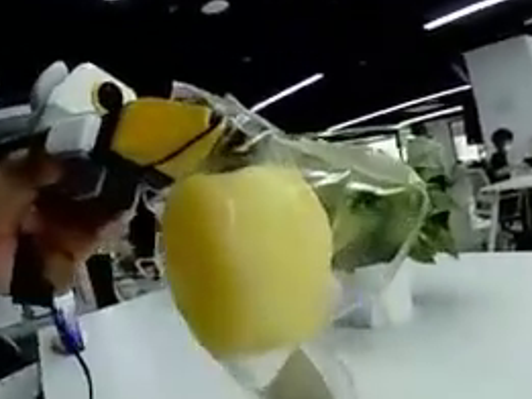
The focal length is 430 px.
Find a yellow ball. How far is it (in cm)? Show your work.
Location: (247, 233)
Endpoints: (236, 172), (263, 352)
Size in pixels = √((263 - 236)² + (352 - 172)²) = 182 px
Physical size ≈ 6.5 cm
Depth = focal length × physical size / size in pixels = 430 × 6.5 / 182 = 15.4 cm
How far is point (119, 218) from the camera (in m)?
0.225
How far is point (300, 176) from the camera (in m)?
0.158
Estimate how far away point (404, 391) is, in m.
0.560
